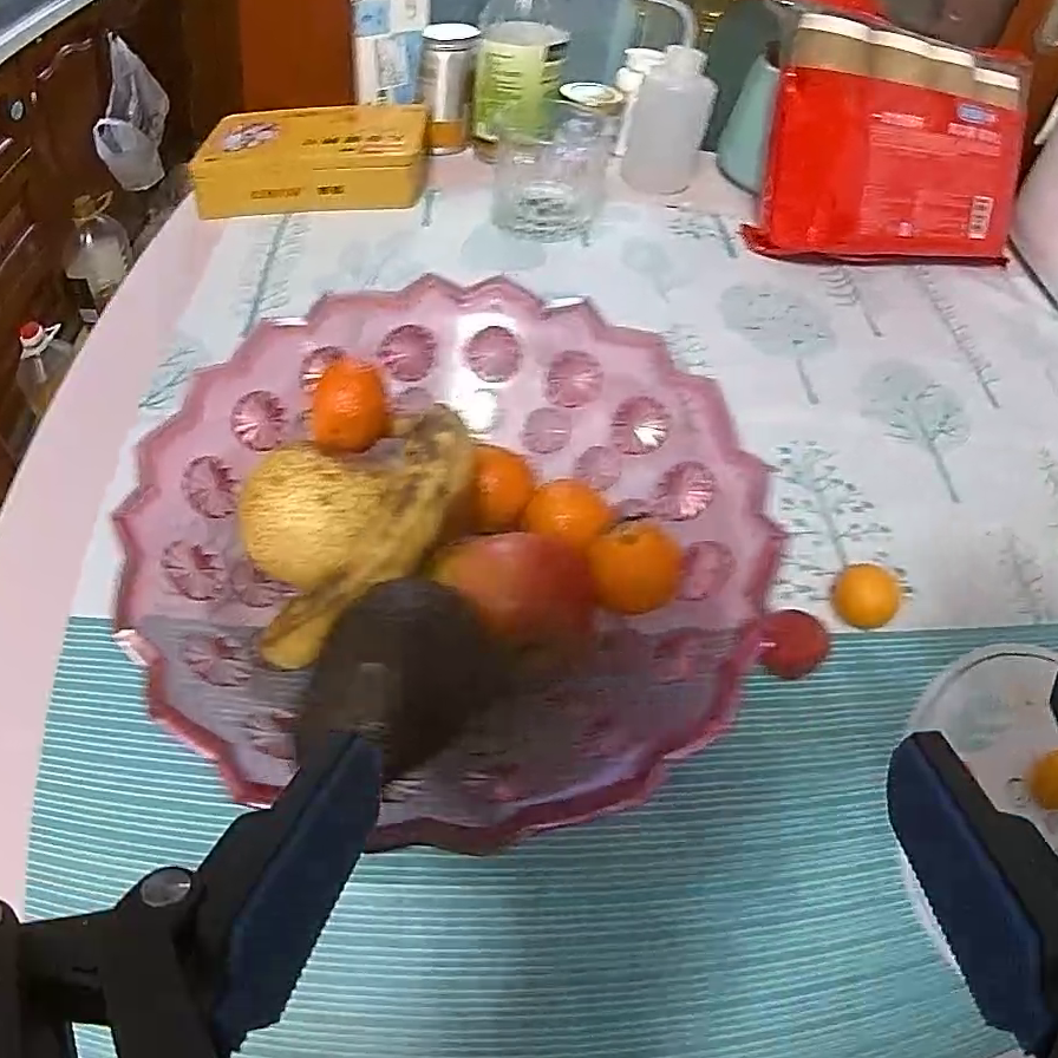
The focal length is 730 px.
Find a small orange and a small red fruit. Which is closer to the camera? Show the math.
Small orange: at (639, 559), depth ~ 29.3 cm
Small red fruit: at (796, 644), depth ~ 32.5 cm
Comparison: 29.3 < 32.5
Closer to the camera: small orange
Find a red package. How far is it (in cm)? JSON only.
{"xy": [895, 148], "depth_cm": 48.5}
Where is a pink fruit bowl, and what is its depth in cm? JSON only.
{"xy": [586, 398], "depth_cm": 36.2}
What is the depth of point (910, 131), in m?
0.480
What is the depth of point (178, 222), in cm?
45.8
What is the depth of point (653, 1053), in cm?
23.8
